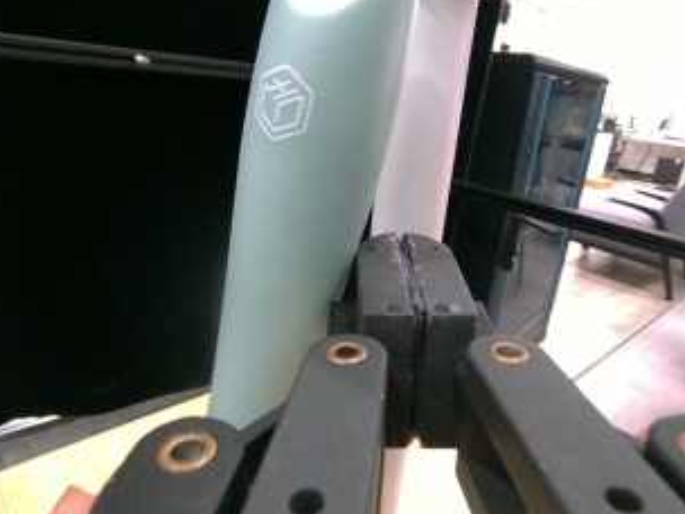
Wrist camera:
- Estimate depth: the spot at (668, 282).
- Looking through the camera, the spot at (668, 282) is about 266.1 centimeters away.
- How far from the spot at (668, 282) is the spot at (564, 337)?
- Between the spot at (564, 337) and the spot at (668, 282), the distance is 94.9 centimeters.
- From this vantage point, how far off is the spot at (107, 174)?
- The depth of the spot at (107, 174) is 109.1 centimeters.
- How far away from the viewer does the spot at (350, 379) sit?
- From the lens, the spot at (350, 379) is about 6.7 centimeters away.
